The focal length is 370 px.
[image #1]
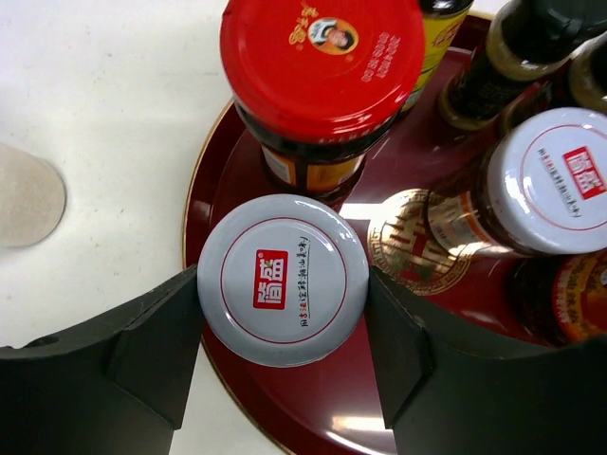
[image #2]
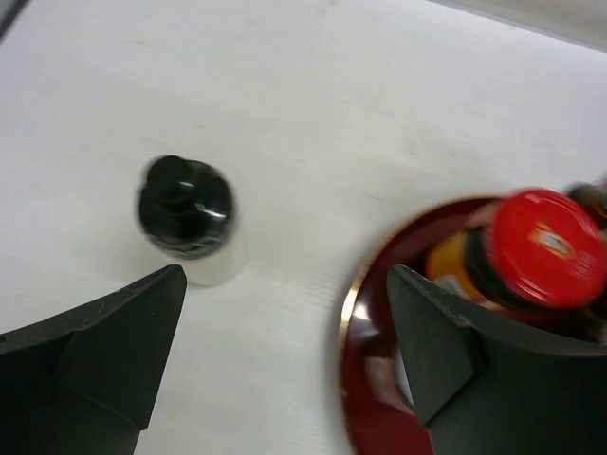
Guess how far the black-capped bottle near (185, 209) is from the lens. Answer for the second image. The camera depth at the black-capped bottle near (185, 209) is 8.0 inches.
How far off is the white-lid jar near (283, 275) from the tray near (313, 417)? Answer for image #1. The segment joining the tray near (313, 417) and the white-lid jar near (283, 275) has a length of 5.8 inches.
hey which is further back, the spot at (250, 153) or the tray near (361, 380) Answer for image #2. Of the pair the spot at (250, 153) and the tray near (361, 380), the one farther out is the spot at (250, 153).
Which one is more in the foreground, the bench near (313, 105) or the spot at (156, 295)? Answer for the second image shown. Of the bench near (313, 105) and the spot at (156, 295), the shallower in depth is the spot at (156, 295).
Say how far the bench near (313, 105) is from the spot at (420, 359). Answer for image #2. In the real scene, the bench near (313, 105) and the spot at (420, 359) are separated by 12.3 inches, point to point.
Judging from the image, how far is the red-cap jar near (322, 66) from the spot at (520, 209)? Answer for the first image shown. The 3D distance between the red-cap jar near (322, 66) and the spot at (520, 209) comes to 3.9 inches.
